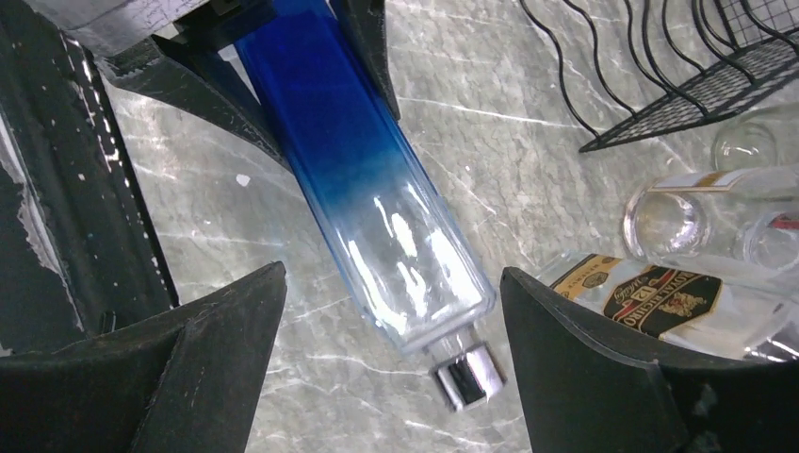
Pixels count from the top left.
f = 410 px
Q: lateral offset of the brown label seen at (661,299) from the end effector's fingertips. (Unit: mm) 153 mm to the right
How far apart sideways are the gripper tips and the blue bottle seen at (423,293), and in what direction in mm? 14 mm to the right
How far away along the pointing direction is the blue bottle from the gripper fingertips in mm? Around 20 mm
